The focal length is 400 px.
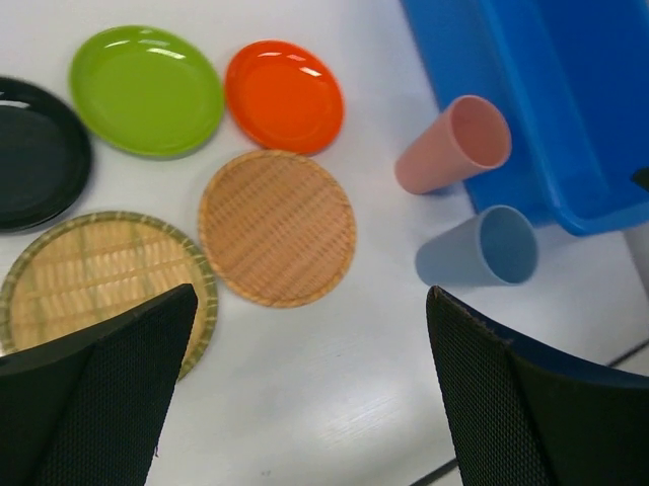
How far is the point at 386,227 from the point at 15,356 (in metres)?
0.46

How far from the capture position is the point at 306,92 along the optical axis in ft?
1.64

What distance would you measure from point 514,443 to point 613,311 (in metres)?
0.72

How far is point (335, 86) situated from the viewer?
51.0 centimetres

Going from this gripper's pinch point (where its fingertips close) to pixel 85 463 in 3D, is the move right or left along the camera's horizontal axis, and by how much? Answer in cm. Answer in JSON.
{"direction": "left", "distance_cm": 4.3}

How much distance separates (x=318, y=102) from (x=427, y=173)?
0.16m

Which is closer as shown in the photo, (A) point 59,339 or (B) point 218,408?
(A) point 59,339

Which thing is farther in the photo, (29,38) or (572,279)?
(572,279)

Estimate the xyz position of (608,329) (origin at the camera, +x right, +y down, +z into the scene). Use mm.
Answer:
(457, 133, 633)

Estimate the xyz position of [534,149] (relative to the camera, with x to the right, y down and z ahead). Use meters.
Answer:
(0.234, -0.108, 0.440)

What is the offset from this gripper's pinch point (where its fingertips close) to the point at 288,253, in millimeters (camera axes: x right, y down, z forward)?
(-34, -9, 292)

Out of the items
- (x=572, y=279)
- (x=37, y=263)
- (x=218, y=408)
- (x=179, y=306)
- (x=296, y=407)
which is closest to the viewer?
(x=179, y=306)

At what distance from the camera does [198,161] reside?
1.428 ft

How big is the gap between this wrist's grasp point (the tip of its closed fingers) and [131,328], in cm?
6.6

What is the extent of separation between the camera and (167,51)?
439 millimetres

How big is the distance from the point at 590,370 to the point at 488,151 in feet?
1.44

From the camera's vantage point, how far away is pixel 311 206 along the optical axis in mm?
463

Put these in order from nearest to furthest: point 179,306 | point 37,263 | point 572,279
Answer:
1. point 179,306
2. point 37,263
3. point 572,279

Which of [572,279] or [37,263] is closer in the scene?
[37,263]

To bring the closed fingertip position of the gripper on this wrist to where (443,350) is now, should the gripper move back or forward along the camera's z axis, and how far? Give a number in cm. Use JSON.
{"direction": "back", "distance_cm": 2.7}

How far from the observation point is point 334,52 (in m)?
0.54

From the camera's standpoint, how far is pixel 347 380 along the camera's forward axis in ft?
1.47

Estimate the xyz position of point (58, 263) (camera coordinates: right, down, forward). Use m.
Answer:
(-0.238, 0.015, 0.352)

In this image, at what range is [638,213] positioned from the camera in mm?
480

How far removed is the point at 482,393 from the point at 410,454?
16.64 inches

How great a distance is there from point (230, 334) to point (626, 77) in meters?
0.73

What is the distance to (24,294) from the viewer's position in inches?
13.22
